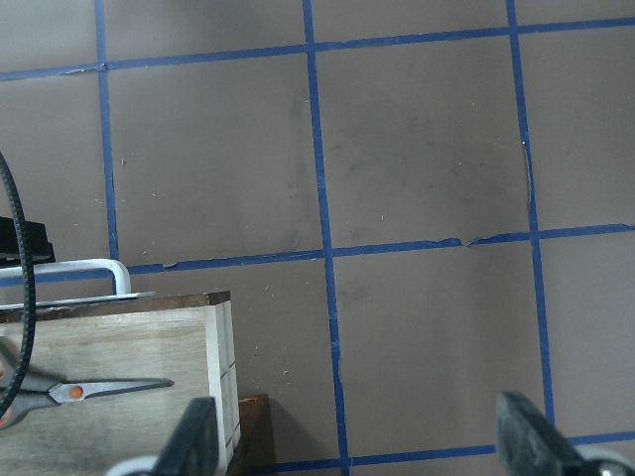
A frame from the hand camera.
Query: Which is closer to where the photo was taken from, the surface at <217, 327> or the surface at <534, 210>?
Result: The surface at <217, 327>
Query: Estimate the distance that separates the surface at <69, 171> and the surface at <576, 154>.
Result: About 583 mm
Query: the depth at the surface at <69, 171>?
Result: About 527 mm
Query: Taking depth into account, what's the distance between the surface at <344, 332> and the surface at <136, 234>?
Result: About 263 mm
